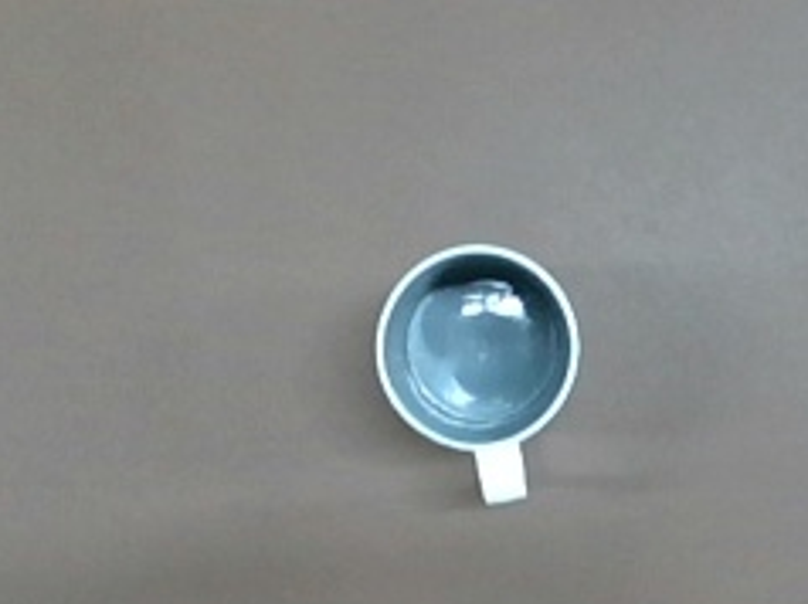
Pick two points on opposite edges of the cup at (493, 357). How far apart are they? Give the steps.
True size ≈ 8.8 cm
Edge pixels: (419, 432), (563, 288)
Size in the image = √((563 − 419)² + (432 − 288)²) = 204 px
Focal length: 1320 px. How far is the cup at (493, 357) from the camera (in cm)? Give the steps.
Distance from the camera = focal length × true size / size in the image = 1320 × 8.8 / 204 = 56.9 cm
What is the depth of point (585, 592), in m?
0.632
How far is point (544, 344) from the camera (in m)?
0.582
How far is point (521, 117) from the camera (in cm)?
61.0
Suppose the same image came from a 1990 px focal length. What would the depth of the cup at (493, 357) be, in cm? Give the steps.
Distance from the camera = focal length × true size / size in the image = 1990 × 8.8 / 204 = 85.8 cm
